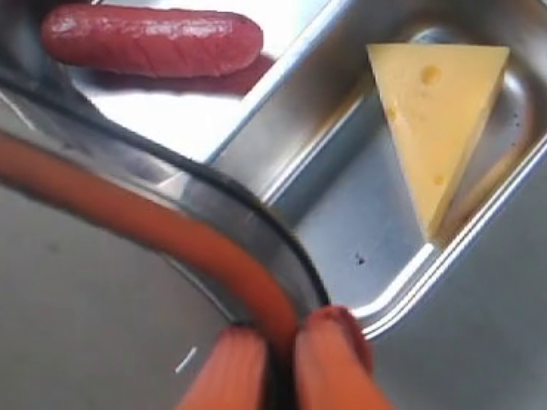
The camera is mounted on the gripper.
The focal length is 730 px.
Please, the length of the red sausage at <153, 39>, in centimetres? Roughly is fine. 9 centimetres
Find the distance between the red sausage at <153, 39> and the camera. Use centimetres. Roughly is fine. 30 centimetres
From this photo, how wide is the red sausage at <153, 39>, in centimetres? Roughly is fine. 3 centimetres
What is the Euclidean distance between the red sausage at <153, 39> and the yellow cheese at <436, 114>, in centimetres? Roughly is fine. 12 centimetres
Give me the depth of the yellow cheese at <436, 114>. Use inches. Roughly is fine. 10 inches
